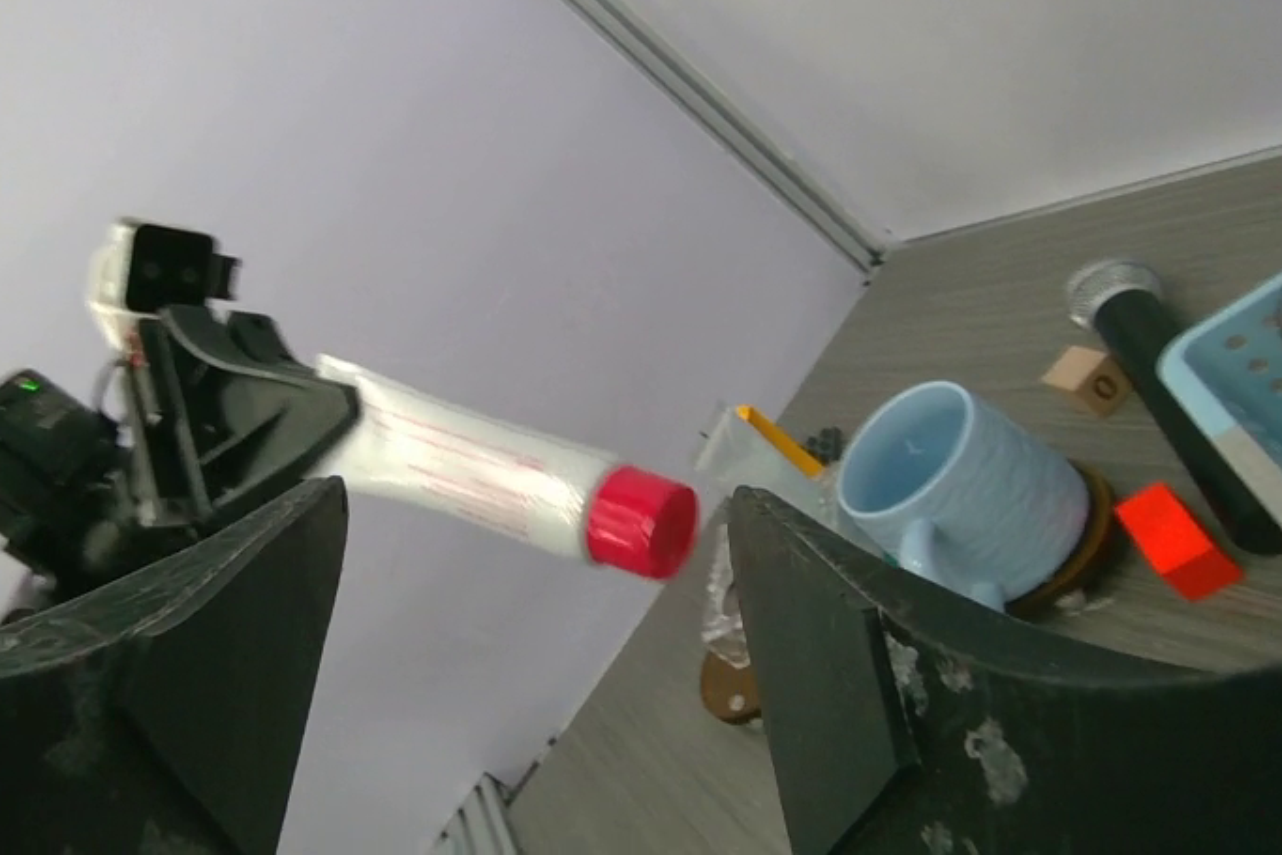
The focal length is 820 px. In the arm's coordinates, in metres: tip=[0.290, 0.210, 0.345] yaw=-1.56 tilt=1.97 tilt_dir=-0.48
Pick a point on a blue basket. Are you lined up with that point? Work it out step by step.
Blue basket: at (1260, 395)
Where the gripper would land, going straight down: below the picture
Gap right in the picture ≈ 0.192 m
Gap up in the picture ≈ 0.219 m
Picture right, in the arm's axes = (cos(yaw), sin(yaw)) = (cos(-1.56), sin(-1.56)) = (0.011, -1.000)
Picture up, in the arm's axes = (-sin(yaw), cos(yaw)) = (1.000, 0.011)
Move = gap right × picture right + gap up × picture up = 0.192 × (0.011, -1.000) + 0.219 × (1.000, 0.011) = (0.221, -0.190) m
Goal = tip + move = (0.290, 0.210) + (0.221, -0.190) = (0.511, 0.020) m
Distance to move = √(0.221² + (-0.190)²) = 0.291 m
Lined up (within 0.02 m)? 0.291 ≥ 0.02, so no
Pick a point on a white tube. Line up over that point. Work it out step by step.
White tube: at (506, 478)
Where the gripper would land, going straight down: below the picture
Gap right in the picture ≈ -0.030 m
Gap up in the picture ≈ 0.099 m
Picture right, in the arm's axes = (cos(yaw), sin(yaw)) = (cos(-1.56), sin(-1.56)) = (0.011, -1.000)
Picture up, in the arm's axes = (-sin(yaw), cos(yaw)) = (1.000, 0.011)
Move = gap right × picture right + gap up × picture up = -0.030 × (0.011, -1.000) + 0.099 × (1.000, 0.011) = (0.099, 0.031) m
Goal = tip + move = (0.290, 0.210) + (0.099, 0.031) = (0.389, 0.241) m
Distance to move = √(0.099² + 0.031²) = 0.104 m
Already lined up (within 0.02 m)? 0.104 ≥ 0.02, so no
